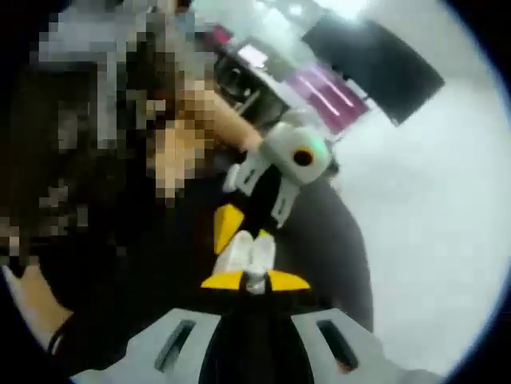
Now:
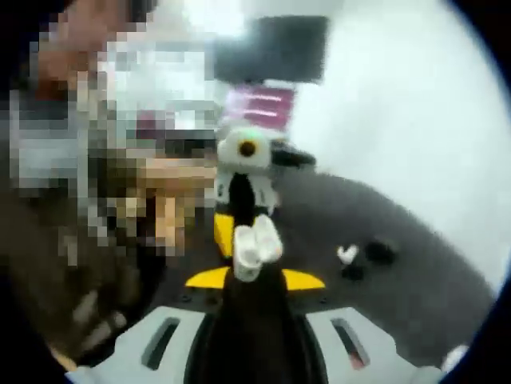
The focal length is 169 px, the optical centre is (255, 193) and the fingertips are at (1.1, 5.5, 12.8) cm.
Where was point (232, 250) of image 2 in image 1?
[223, 250]
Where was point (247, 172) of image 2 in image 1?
[284, 172]
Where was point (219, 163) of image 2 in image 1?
[265, 144]
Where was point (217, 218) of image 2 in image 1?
[229, 207]
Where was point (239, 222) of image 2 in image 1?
[246, 227]
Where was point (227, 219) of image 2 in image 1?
[237, 214]
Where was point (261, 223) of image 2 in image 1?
[264, 243]
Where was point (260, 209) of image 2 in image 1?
[272, 221]
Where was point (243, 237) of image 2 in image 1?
[241, 244]
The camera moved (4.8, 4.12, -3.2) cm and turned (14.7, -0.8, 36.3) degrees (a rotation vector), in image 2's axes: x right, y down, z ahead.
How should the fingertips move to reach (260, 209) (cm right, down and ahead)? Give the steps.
Match in image 1: (272, 221)
Lens distortion: small
With the camera's turn undone = (272, 221) rotated by (-14.7, 0.8, -36.3) degrees = (304, 248)
Disparity in x = 304 − 260 = 44 px
Pixels from centre = 304 − 255 = 49 px
Depth = (focal length × move right − pixels from centre × move ahead) ÷ disparity = (169 × 4.8 − 49 × (-3.2)) ÷ 44 = (811.2 − (-156.8)) ÷ 44 = 968 ÷ 44 = 22.0 cm
Right of the camera = (x − centre x) × depth ÷ focal length = (260 − 255) × 22.0 ÷ 169 = 0.7 cm
Down from the camera = (y − centre y) × depth ÷ focal length = (209 − 193) × 22.0 ÷ 169 = 2.1 cm
From the fingertips = (right, down, depth) − fingertips = (0.7, 2.1, 22.0) − (1.1, 5.5, 12.8) = (-0.4, -3.4, 9.2) cm
Is that point where the fingertips would close? no
